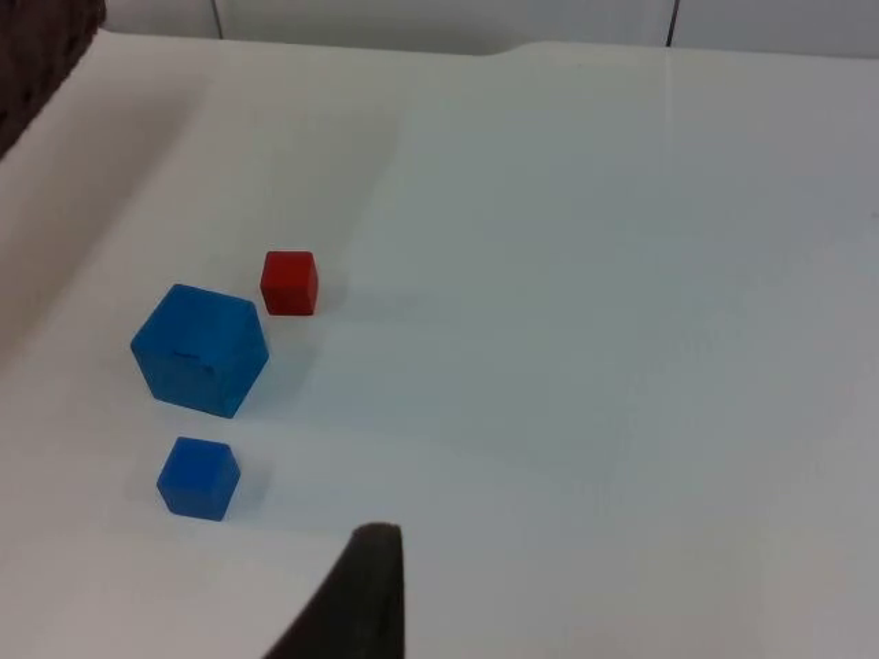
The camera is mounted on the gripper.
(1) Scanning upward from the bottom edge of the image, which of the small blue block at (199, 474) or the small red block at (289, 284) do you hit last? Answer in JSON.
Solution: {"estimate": "the small red block"}
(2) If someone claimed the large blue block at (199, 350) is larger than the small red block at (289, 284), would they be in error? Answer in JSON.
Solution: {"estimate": "no"}
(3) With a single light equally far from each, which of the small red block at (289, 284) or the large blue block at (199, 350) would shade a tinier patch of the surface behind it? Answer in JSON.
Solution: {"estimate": "the small red block"}
